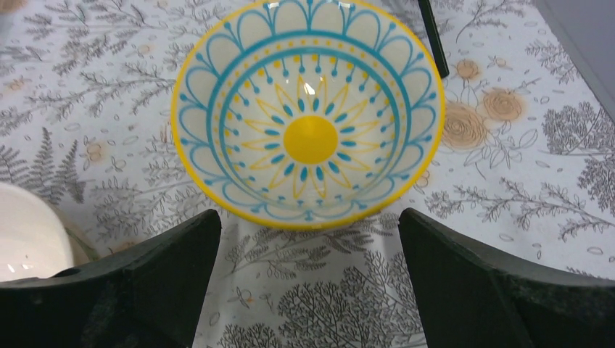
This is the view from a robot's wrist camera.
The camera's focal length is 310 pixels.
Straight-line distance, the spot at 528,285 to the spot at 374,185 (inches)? About 3.3 inches
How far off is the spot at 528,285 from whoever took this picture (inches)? About 2.4 inches
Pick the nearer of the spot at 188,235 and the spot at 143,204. The spot at 188,235
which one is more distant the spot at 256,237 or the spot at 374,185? The spot at 256,237
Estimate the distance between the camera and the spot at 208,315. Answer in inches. About 6.7 inches
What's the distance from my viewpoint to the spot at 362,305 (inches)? About 6.8 inches
